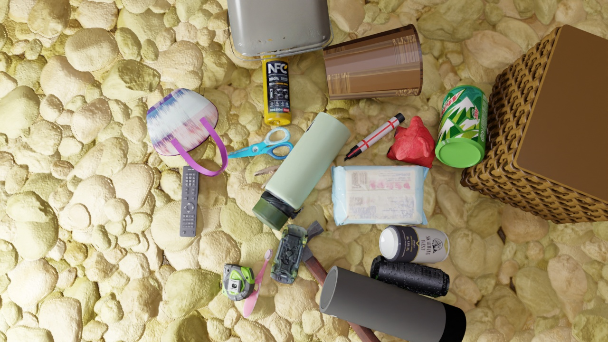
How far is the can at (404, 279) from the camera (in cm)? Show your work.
Edge pixels: (370, 267), (449, 286)
True size across the view ≈ 14.8 cm
Size in the image = sqrt((449 - 370)^2 + (286 - 267)^2) = 81 px
Focal length ≈ 440 px
Depth = focal length * true size / size in the image = 440 * 14.8 / 81 = 80.4 cm
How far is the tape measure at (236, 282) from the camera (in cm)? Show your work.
Edge pixels: (236, 264), (236, 301)
True size across the view ≈ 6.7 cm
Size in the image = 301 - 264 = 37 px
Depth = focal length * true size / size in the image = 440 * 6.7 / 37 = 79.7 cm
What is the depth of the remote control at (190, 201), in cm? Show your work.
Edge pixels: (191, 167), (187, 237)
True size across the view ≈ 13.4 cm
Size in the image = sqrt((191 - 187)^2 + (237 - 167)^2) = 70 px
Depth = focal length * true size / size in the image = 440 * 13.4 / 70 = 84.2 cm
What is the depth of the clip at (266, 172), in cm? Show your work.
Edge pixels: (279, 165), (262, 188)
True size across the view ≈ 5.6 cm
Size in the image = sqrt((279 - 262)^2 + (188 - 165)^2) = 29 px
Depth = focal length * true size / size in the image = 440 * 5.6 / 29 = 85.0 cm
